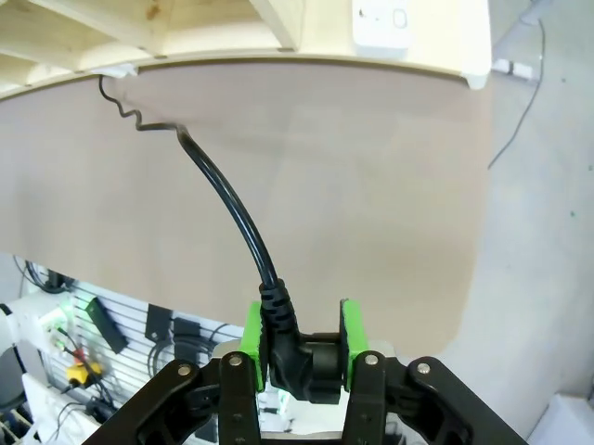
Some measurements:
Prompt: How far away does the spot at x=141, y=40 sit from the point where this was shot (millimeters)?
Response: 358

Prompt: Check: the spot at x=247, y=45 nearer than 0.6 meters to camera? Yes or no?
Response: yes

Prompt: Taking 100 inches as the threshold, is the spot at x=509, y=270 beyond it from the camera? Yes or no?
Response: no

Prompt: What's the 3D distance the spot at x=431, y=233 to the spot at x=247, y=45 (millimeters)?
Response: 348

